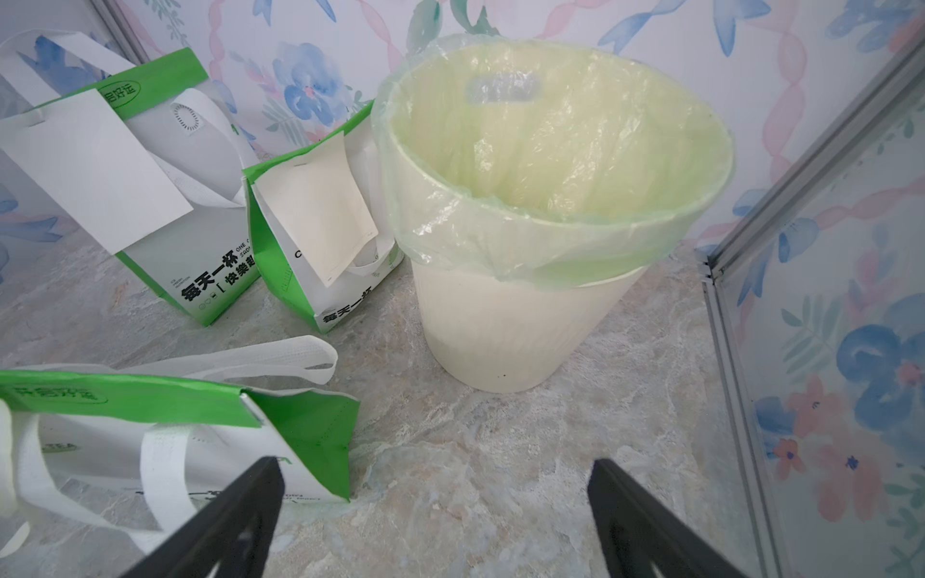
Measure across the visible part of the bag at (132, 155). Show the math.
Actual size ≈ 20.3 cm
Opposite edges: (73, 218), (208, 77)
Apparent size = √((208 − 73)² + (218 − 77)²) = 195 px
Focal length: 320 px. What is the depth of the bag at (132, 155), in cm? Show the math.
Depth = focal length × actual size / apparent size = 320 × 20.3 / 195 = 33.3 cm
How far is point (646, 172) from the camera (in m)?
0.317
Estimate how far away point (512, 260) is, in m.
0.169
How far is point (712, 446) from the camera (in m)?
0.403
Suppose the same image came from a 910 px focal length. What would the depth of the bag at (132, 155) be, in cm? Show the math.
Depth = focal length × actual size / apparent size = 910 × 20.3 / 195 = 94.7 cm
